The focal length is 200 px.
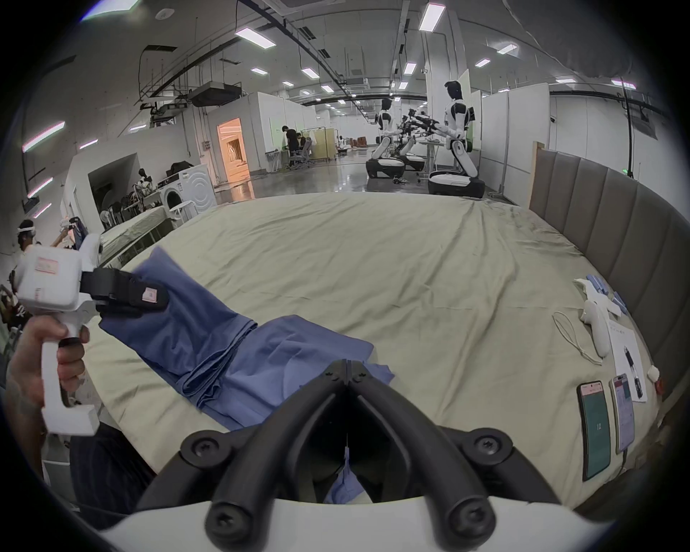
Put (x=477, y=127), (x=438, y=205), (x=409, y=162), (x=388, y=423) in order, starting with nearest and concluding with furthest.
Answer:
(x=388, y=423) < (x=438, y=205) < (x=477, y=127) < (x=409, y=162)

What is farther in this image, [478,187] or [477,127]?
[477,127]

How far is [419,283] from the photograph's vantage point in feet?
1.218

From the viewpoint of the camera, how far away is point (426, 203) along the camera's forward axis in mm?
788

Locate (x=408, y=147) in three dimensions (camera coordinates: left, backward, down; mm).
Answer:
(-1512, -4141, -3102)

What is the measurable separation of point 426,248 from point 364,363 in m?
0.349

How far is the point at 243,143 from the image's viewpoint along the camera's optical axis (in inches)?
230.78

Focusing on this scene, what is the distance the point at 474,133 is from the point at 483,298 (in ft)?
14.757

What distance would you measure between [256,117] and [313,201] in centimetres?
722.2

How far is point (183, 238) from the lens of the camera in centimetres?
73.7

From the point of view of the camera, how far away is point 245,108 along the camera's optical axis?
4.962 m

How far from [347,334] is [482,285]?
11.16 inches

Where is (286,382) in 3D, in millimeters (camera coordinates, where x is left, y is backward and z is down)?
(63, -198, 114)

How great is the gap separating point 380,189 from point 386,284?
2898 mm

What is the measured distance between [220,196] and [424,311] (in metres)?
5.603

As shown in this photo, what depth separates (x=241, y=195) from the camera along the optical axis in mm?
3841

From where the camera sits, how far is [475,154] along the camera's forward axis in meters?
3.149

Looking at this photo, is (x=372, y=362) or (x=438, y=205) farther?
(x=438, y=205)

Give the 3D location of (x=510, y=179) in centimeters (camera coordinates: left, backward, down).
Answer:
(-247.6, -218.4, -145.4)

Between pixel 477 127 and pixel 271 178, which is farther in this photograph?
pixel 271 178

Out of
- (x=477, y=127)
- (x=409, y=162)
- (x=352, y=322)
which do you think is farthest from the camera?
(x=409, y=162)

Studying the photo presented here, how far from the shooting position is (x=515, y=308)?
290 mm

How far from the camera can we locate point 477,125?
2.738 metres
